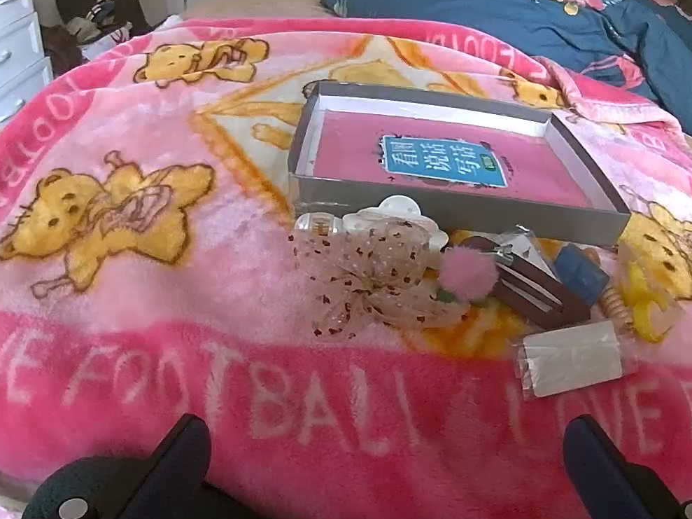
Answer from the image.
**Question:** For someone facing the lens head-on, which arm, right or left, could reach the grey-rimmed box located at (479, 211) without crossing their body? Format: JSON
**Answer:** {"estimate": "left"}

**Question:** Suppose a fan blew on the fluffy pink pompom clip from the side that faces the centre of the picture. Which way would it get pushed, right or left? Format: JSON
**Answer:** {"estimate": "right"}

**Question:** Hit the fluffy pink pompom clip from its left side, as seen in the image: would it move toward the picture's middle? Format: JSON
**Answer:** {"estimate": "no"}

